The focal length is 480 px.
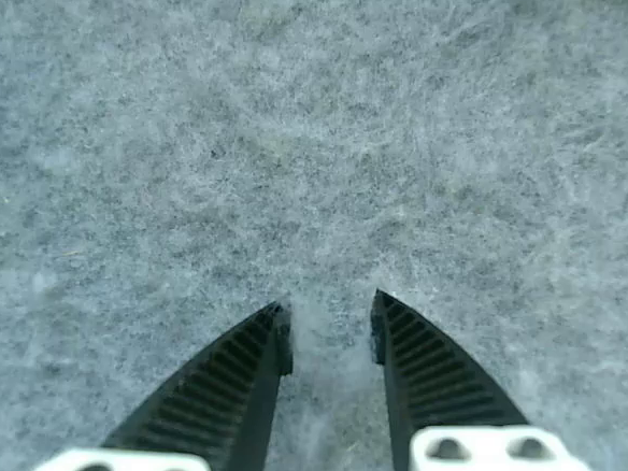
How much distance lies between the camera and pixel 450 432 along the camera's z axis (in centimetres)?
8.1

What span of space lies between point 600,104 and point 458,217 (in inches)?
1.91

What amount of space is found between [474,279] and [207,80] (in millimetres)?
91

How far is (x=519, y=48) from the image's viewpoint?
0.133 metres

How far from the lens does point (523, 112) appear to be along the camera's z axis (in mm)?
131

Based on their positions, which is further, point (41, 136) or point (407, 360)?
point (41, 136)

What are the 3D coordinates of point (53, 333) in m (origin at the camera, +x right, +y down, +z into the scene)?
(-0.071, 0.027, 0.133)

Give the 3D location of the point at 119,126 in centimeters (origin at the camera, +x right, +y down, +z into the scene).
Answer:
(-5.5, -3.1, 13.8)

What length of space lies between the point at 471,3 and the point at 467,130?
0.036 meters

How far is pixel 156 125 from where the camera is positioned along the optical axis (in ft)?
0.451

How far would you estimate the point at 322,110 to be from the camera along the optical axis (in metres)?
0.134

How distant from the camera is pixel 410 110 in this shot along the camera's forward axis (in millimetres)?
133

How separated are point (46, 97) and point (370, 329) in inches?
4.43

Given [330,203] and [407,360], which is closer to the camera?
[407,360]

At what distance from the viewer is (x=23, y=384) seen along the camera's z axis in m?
0.132

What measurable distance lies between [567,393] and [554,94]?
0.257ft

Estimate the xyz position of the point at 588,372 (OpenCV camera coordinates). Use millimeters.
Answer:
(69, 35, 122)

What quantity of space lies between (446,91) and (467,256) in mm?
45

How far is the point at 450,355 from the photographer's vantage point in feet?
0.345

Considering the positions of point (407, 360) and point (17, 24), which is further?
point (17, 24)

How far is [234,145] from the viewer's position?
13.5 centimetres
